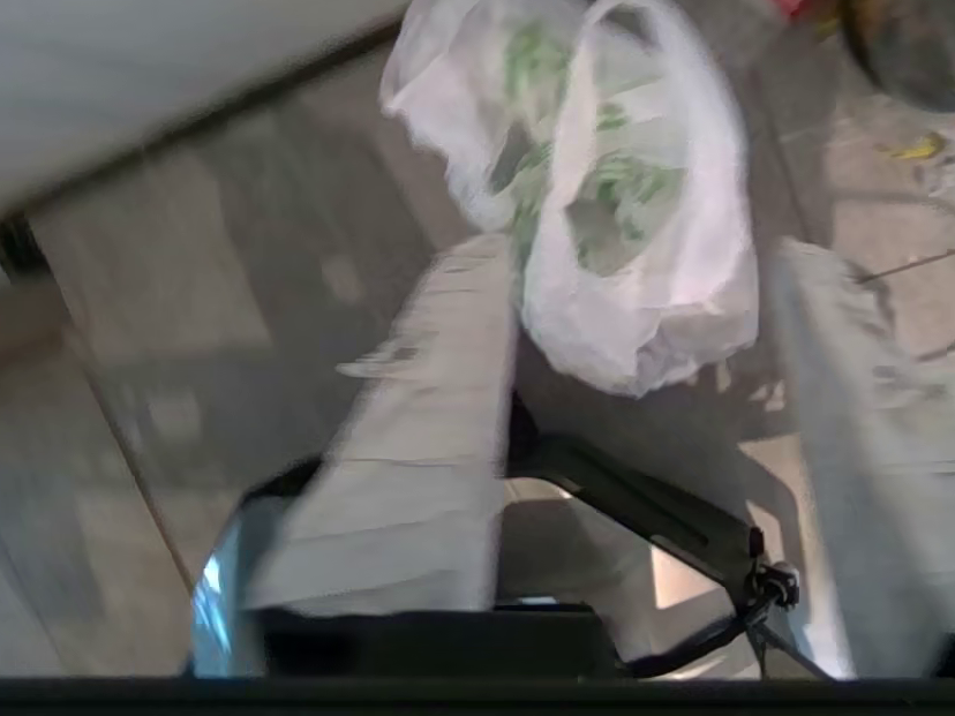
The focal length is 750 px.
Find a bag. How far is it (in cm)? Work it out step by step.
Position in the image: (656, 132)
Edge pixels: (550, 171), (747, 212)
Apparent span = √((747 − 550)² + (212 − 171)²) = 201 px
Actual span ≈ 10.8 cm
Depth = focal length × actual span ÷ apparent span = 750 × 10.8 ÷ 201 = 40.3 cm
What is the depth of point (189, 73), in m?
0.538
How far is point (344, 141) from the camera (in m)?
0.767
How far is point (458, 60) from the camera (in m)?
0.425
